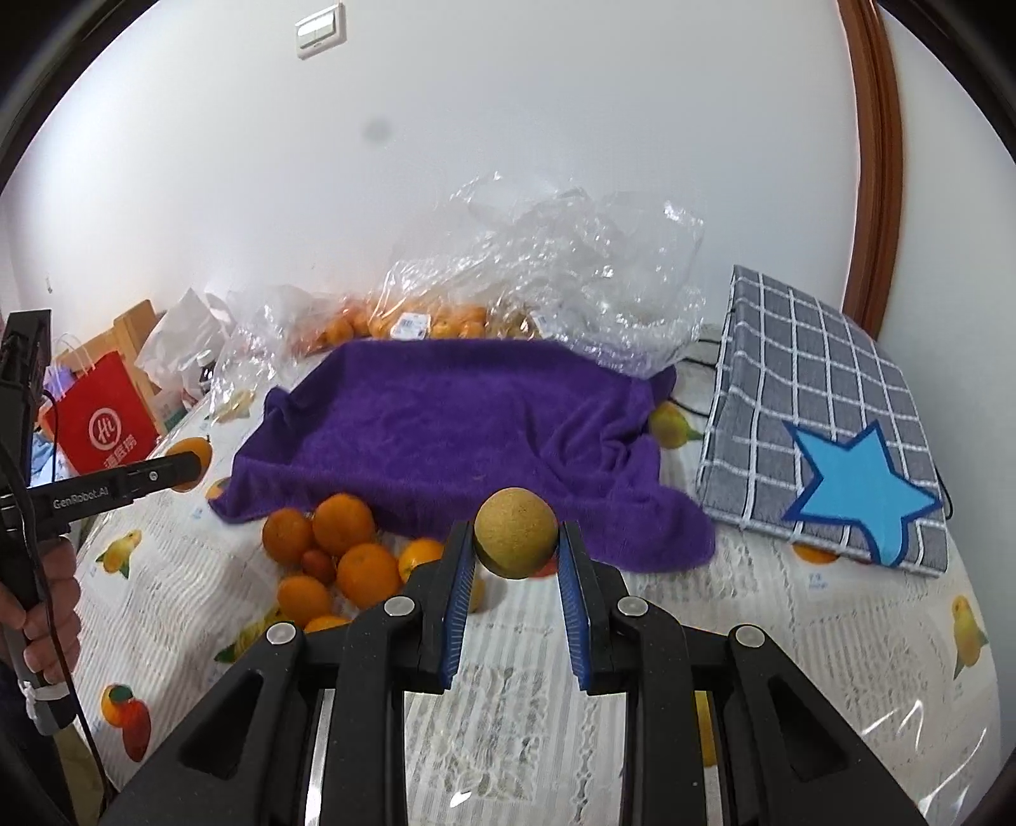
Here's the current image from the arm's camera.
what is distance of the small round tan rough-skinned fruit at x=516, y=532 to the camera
Approx. 10.7 cm.
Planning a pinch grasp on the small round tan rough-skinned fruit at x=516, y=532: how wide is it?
Approx. 2.5 cm.
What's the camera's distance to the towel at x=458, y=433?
Approx. 33.0 cm.
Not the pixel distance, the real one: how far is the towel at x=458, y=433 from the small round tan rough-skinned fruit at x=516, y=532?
Approx. 23.0 cm.
